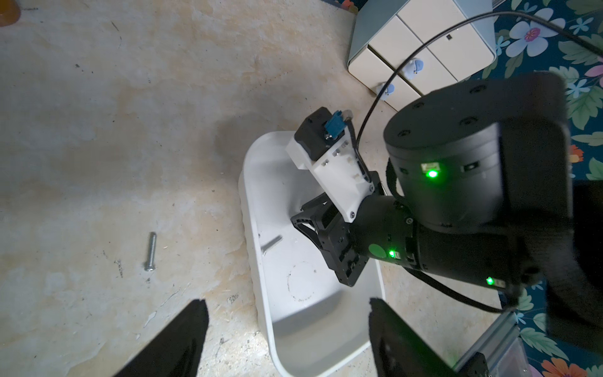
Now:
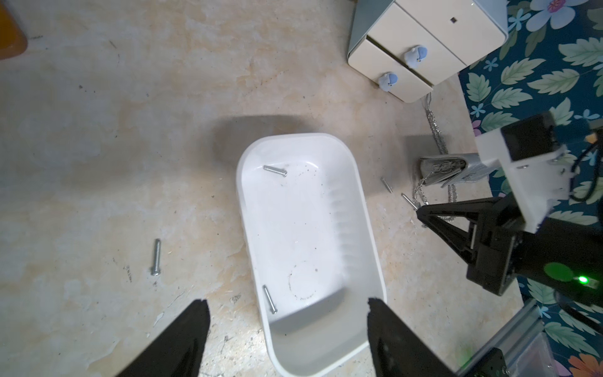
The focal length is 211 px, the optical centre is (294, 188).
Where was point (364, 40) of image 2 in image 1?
[365, 49]
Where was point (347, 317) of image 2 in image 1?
[344, 319]
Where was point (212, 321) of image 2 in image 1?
[209, 321]
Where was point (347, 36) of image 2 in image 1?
[347, 45]
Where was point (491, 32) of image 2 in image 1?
[481, 53]
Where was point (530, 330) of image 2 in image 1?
[508, 335]
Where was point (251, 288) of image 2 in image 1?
[249, 288]
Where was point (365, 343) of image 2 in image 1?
[364, 345]
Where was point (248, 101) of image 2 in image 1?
[252, 97]
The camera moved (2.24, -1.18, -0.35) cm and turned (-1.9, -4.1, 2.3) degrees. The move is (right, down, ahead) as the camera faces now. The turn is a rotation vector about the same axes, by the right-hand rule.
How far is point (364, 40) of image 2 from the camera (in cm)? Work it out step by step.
Same point in image 1: (365, 49)
Lens distortion: small, but non-square pixels can throw off triangulation
Depth by eye ~ 34.8 cm
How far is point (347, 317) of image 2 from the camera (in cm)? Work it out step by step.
Same point in image 1: (344, 319)
Lens distortion: small, but non-square pixels can throw off triangulation
Depth by eye ~ 28.3 cm
